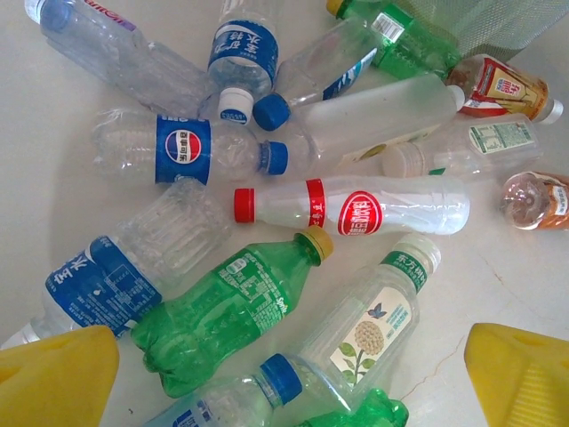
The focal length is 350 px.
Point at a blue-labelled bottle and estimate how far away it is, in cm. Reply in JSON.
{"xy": [244, 58], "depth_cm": 30.3}
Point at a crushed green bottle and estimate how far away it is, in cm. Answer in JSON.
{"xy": [378, 411], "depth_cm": 24.2}
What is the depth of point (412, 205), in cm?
29.5
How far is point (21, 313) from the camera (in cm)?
25.4
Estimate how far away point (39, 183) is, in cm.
28.7
